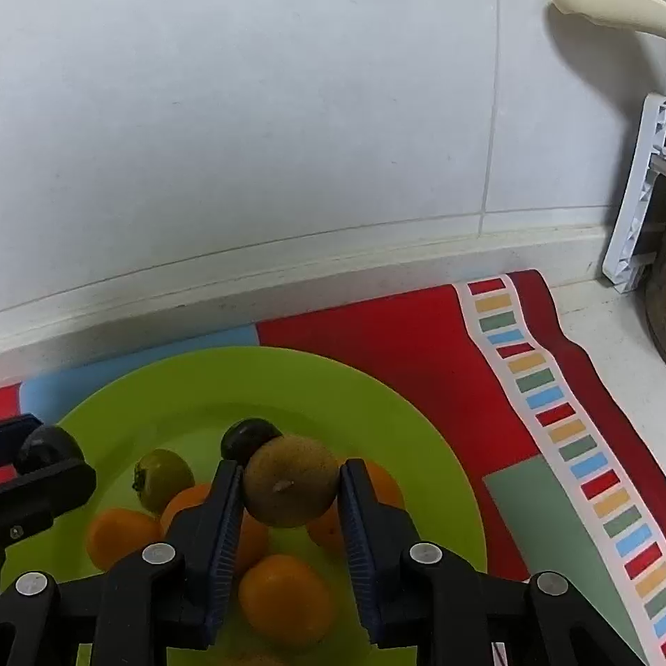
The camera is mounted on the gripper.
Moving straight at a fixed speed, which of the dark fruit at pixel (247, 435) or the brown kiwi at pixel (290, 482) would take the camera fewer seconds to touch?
the brown kiwi
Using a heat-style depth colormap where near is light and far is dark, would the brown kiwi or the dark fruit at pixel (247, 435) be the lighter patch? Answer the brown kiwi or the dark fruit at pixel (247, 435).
the brown kiwi
